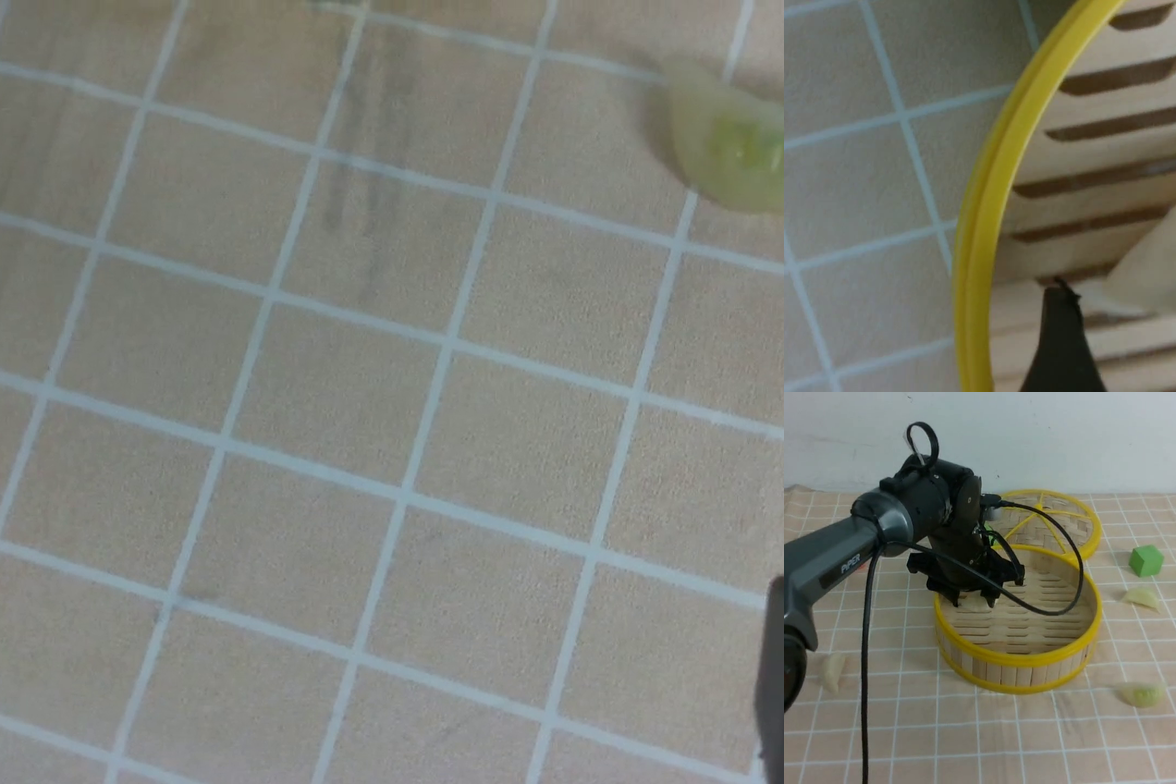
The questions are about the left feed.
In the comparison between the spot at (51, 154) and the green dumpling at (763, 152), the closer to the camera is the green dumpling at (763, 152).
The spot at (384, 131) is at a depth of 26 centimeters.
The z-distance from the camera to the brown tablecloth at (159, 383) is 26 centimeters.
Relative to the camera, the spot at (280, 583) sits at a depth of 24 centimeters.
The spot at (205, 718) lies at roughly 24 centimeters from the camera.
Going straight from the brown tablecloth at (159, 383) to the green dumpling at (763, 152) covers 16 centimeters.
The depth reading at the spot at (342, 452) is 25 centimeters.
